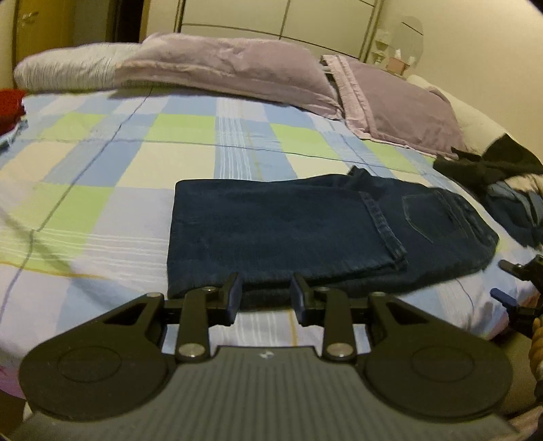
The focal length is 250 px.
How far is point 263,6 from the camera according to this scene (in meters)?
1.611

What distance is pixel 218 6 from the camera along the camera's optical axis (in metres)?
1.541

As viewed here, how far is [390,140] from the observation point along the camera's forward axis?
2.583 feet

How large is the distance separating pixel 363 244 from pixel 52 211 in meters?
0.421

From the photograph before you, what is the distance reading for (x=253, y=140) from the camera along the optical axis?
54.4 cm

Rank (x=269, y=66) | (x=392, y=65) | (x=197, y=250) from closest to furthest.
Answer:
1. (x=197, y=250)
2. (x=269, y=66)
3. (x=392, y=65)

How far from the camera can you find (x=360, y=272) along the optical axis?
271mm

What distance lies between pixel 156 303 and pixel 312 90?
2.798 ft

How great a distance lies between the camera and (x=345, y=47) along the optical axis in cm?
194.9

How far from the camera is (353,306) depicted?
89 millimetres

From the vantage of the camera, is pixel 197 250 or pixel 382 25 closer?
pixel 197 250

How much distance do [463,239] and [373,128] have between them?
524 mm

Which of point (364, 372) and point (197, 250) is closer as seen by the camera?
point (364, 372)

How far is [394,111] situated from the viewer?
32.33 inches

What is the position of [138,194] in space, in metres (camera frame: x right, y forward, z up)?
(-0.182, 0.323, 0.035)

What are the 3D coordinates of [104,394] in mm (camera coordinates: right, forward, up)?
(-37, 38, -39)

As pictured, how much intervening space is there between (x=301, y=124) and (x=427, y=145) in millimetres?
566

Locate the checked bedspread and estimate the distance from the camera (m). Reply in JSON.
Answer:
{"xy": [102, 190], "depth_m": 0.312}
